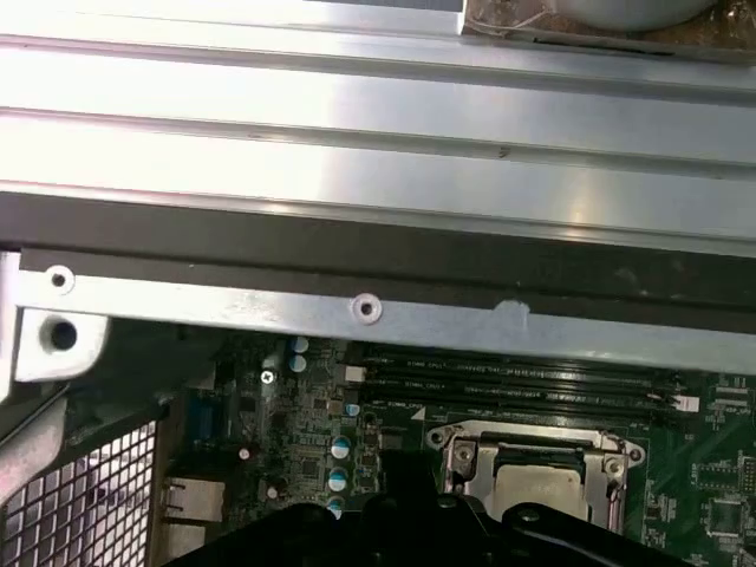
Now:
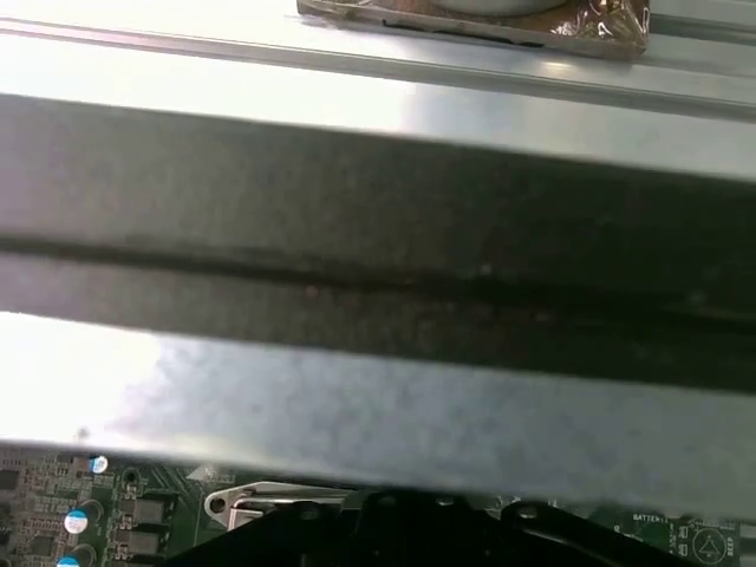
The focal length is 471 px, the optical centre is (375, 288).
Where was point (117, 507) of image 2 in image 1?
[360, 440]
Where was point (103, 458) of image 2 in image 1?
[355, 405]
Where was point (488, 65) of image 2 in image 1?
[623, 74]
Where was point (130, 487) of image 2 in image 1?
[369, 425]
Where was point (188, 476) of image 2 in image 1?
[412, 417]
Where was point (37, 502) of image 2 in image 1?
[301, 437]
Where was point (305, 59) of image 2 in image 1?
[467, 75]
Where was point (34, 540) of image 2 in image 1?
[302, 464]
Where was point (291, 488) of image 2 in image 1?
[490, 425]
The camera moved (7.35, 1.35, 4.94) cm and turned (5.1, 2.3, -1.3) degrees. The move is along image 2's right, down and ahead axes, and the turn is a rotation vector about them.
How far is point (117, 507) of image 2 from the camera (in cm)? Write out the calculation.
In image 1: (360, 440)
Lens distortion: small
With the camera's turn undone = (360, 440) rotated by (-5.1, -2.3, 1.3) degrees = (336, 488)
Shift in x = 336 - 117 = 219 px
Pixels from centre = 336 - 375 = -39 px
Depth = (focal length * move right - pixels from centre * move ahead) / shift = (471 * 7.35 - (-39) * 4.94) / 219 = (3461.85 - (-192.66)) / 219 = 3654.51 / 219 = 16.7 cm
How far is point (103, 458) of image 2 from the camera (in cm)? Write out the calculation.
In image 1: (355, 405)
Lens distortion: small
With the camera's turn undone = (355, 405) rotated by (-5.1, -2.3, 1.3) degrees = (332, 450)
Shift in x = 332 - 103 = 229 px
Pixels from centre = 332 - 375 = -43 px
Depth = (focal length * move right - pixels from centre * move ahead) / shift = (471 * 7.35 - (-43) * 4.94) / 229 = (3461.85 - (-212.42)) / 229 = 3674.27 / 229 = 16.0 cm
